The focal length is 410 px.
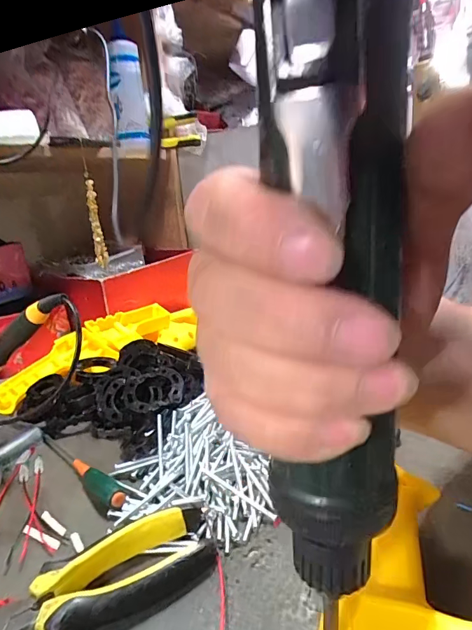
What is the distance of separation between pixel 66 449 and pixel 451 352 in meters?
0.349

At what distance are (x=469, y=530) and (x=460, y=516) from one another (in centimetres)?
1.3

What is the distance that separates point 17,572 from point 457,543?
279mm

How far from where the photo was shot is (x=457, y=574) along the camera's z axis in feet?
0.788

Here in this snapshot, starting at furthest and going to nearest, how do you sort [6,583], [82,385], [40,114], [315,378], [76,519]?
[40,114]
[82,385]
[76,519]
[6,583]
[315,378]

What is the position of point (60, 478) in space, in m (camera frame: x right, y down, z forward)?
(-0.150, 0.140, 0.349)

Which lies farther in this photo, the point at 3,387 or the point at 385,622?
the point at 3,387

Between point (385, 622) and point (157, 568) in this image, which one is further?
point (157, 568)

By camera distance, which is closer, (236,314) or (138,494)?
(236,314)

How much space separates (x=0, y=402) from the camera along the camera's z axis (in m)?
0.482

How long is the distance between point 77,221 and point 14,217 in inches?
4.47

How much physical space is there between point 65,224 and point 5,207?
108mm

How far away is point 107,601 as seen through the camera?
224mm

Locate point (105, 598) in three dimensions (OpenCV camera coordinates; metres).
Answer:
(-0.071, 0.155, 0.224)

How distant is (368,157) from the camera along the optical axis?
95 mm

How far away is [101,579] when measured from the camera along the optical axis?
0.252m

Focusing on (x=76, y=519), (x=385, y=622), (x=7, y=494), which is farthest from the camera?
(x=7, y=494)

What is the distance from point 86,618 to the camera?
0.715 feet

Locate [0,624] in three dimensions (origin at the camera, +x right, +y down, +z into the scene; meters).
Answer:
(-0.126, 0.166, 0.220)

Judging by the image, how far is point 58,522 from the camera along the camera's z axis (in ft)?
0.983

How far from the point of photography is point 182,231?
2.855 feet

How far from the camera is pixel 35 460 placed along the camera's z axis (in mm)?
369
